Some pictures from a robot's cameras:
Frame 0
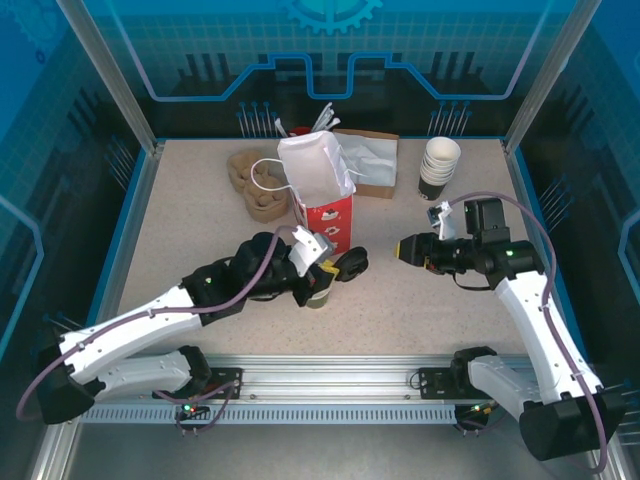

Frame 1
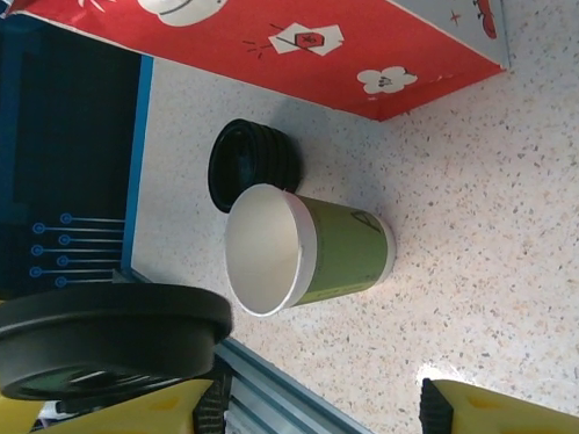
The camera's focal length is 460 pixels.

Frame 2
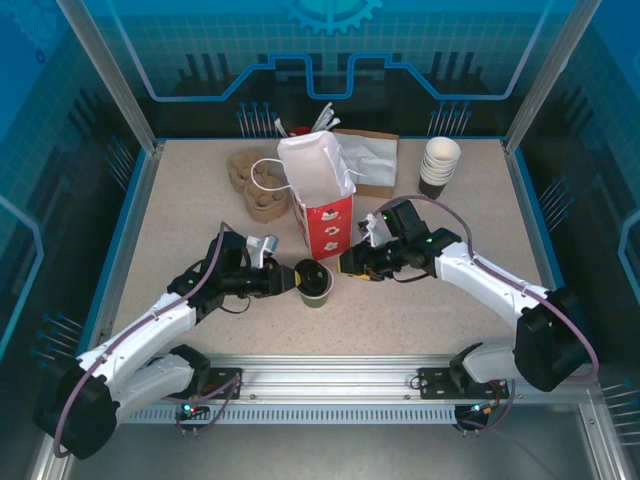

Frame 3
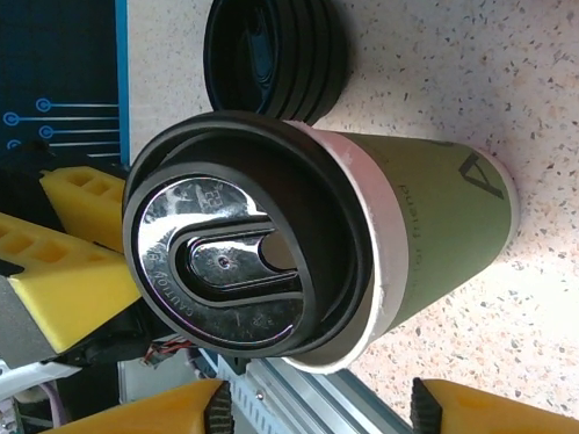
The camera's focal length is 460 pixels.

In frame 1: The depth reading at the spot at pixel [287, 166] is 16.6 inches.
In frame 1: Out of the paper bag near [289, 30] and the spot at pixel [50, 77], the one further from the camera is the spot at pixel [50, 77].
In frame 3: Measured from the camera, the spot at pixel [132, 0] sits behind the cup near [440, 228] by 15.6 inches.
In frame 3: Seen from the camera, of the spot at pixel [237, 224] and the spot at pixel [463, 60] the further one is the spot at pixel [463, 60].
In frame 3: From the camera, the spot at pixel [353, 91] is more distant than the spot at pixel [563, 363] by 3.3 inches.
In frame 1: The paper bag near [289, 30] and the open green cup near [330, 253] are 5.3 inches apart.
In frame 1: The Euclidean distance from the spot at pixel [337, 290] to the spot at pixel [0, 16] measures 26.5 inches.
